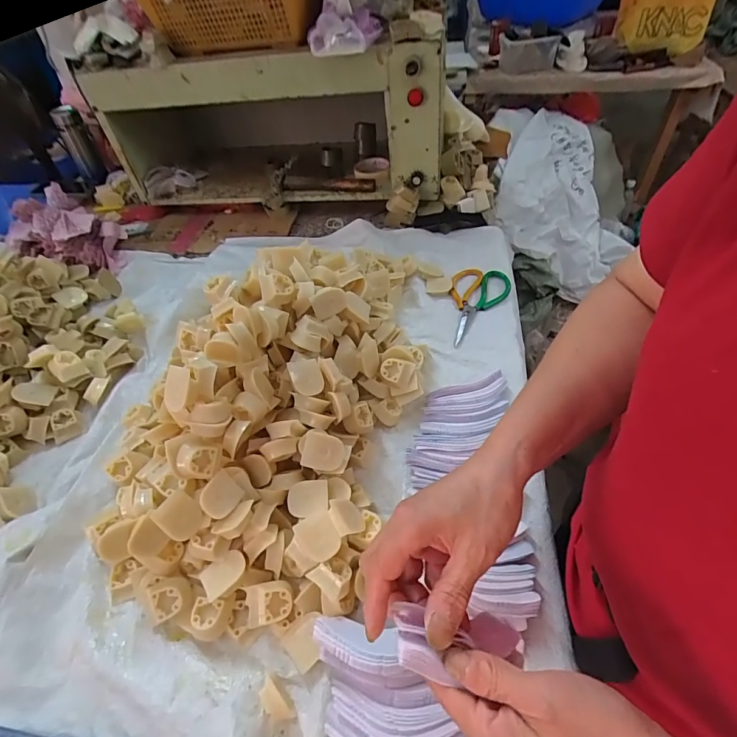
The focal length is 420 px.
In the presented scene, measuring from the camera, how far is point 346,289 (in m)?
0.619

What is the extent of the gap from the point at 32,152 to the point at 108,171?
416 mm

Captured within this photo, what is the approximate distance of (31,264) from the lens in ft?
2.540

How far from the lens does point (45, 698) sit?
0.422 metres

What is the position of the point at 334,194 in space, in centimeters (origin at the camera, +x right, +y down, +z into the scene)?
(-7.8, -39.3, 95.9)

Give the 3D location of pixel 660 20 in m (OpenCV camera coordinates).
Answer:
(1.068, -1.270, 1.548)

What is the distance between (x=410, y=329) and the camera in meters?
0.721

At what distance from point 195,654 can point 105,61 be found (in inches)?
40.14

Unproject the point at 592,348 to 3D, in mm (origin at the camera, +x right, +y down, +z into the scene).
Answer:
(156, -14, 296)

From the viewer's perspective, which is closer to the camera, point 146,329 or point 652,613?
point 652,613

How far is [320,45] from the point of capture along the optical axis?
28.69 inches

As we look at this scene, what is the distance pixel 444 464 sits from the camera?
51.8 cm

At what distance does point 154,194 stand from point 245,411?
0.799 metres

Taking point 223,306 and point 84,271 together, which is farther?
point 84,271

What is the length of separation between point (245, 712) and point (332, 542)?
0.163 meters

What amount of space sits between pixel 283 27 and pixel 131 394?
691mm

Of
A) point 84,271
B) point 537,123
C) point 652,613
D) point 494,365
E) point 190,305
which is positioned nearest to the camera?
point 652,613

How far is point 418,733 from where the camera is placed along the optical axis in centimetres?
35.1

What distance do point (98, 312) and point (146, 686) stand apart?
0.660 m

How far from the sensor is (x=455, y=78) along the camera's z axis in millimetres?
1573

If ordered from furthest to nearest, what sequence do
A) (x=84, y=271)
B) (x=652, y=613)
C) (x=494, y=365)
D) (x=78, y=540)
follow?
(x=84, y=271), (x=494, y=365), (x=78, y=540), (x=652, y=613)

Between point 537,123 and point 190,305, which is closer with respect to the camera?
point 190,305

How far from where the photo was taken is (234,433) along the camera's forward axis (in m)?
0.470
